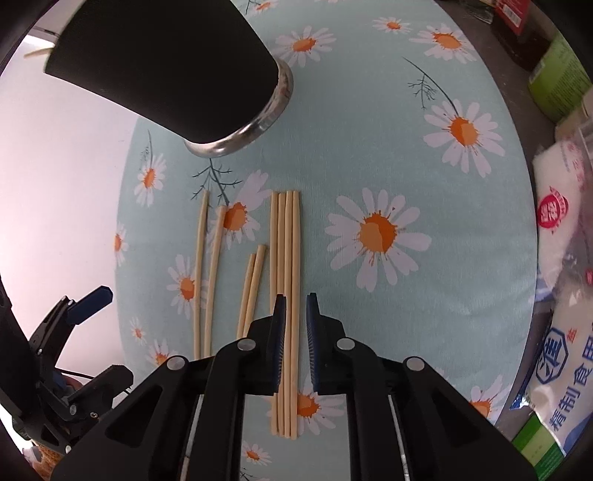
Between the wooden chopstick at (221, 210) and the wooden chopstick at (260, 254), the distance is 46mm.
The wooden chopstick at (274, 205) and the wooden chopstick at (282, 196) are 8mm apart.
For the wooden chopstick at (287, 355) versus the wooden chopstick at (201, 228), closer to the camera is the wooden chopstick at (287, 355).
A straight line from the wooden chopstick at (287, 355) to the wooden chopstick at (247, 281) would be 59mm long.
